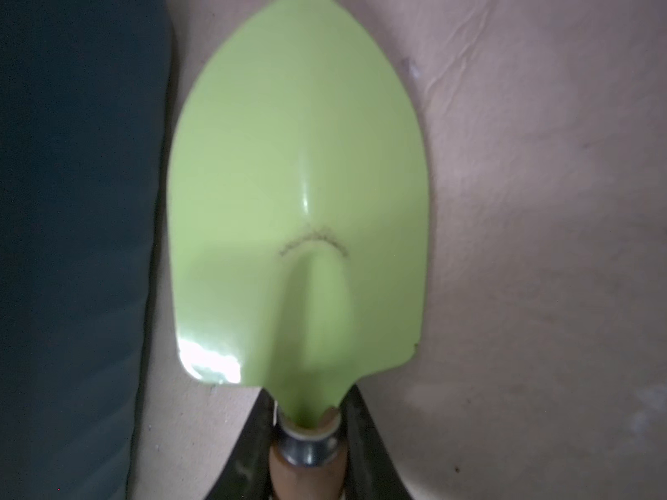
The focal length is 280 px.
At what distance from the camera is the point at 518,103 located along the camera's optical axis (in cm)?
8.1

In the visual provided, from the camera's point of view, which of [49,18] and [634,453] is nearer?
[49,18]

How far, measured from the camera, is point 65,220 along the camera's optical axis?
7.3cm

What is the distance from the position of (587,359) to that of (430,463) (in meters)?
0.054

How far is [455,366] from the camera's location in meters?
0.092

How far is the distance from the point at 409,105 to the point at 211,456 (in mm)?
154

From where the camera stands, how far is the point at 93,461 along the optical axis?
0.341 ft

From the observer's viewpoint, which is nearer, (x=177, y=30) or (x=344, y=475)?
(x=344, y=475)

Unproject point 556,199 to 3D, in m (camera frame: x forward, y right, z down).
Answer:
(0.081, 0.059, -0.013)

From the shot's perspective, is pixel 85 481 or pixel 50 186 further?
pixel 85 481

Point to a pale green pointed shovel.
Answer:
(300, 194)

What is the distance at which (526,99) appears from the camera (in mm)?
81

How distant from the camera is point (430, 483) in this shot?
0.098 meters

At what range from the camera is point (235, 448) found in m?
0.067

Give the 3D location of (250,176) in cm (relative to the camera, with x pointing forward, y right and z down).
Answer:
(7.8, -2.4, -1.9)

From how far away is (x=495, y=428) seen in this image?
91mm

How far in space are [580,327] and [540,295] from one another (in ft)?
0.039

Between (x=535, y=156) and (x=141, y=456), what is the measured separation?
20.6 cm
